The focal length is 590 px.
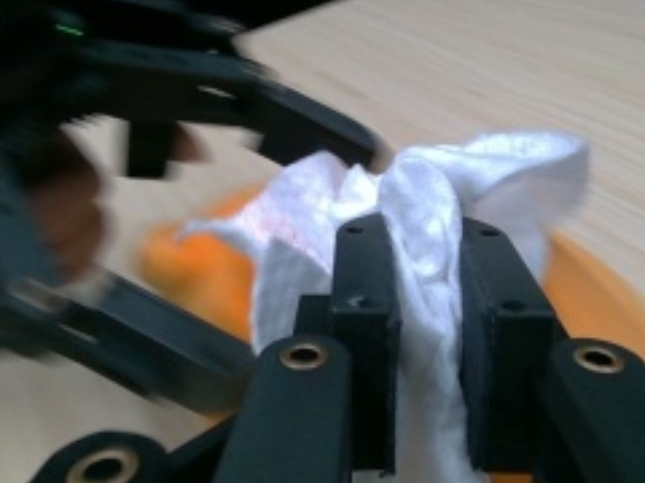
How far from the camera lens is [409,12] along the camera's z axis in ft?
1.67

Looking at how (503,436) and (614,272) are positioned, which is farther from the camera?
(614,272)

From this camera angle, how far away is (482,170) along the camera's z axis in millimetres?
95

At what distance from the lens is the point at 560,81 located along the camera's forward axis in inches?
15.10

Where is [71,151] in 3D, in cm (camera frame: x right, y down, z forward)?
(-7.8, -2.8, 18.6)

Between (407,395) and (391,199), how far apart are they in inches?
1.25

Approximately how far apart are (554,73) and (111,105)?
32.6 cm

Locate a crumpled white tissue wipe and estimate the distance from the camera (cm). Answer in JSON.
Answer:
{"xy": [420, 248], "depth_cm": 9.3}

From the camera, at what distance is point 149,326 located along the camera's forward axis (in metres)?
0.11

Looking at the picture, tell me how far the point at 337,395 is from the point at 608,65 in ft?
1.34

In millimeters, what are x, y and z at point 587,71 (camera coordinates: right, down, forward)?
(184, -119, 390)

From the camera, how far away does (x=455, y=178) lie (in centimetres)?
9.5

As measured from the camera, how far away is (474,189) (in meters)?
0.10

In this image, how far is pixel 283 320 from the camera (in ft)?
0.33

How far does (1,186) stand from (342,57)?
1.198 ft

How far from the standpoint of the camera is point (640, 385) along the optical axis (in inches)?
2.39

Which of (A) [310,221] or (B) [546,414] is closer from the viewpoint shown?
(B) [546,414]
